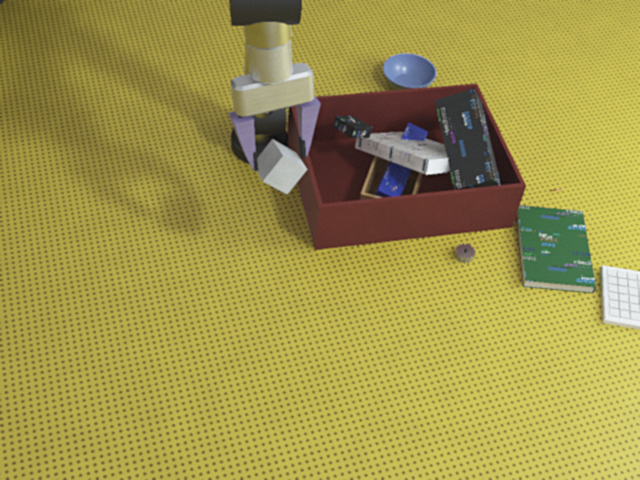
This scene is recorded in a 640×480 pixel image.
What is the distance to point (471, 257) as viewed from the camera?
67.70 inches

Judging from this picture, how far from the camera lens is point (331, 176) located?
1848 millimetres

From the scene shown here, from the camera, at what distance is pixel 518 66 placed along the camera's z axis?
6.994ft

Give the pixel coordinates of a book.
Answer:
[554, 249]

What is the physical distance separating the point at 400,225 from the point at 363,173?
0.19m

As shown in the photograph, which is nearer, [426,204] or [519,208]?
[426,204]

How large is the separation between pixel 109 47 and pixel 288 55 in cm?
87.3

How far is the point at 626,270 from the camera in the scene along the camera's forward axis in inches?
67.85

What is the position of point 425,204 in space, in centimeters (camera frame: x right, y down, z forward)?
(19.7, -6.6, 168.4)

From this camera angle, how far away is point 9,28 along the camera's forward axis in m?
2.09

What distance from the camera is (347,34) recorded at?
2167 mm

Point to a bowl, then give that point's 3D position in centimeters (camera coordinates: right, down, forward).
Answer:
[409,71], at (20.6, -38.7, 207.8)

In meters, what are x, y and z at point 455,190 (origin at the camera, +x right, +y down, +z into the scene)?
(0.252, -0.092, 1.682)

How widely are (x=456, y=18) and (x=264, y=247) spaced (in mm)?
888

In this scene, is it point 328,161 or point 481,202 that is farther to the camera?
point 328,161

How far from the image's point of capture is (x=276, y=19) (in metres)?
1.28

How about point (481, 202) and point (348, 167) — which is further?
point (348, 167)

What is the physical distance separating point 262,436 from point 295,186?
564 millimetres

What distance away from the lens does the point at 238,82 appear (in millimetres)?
1357
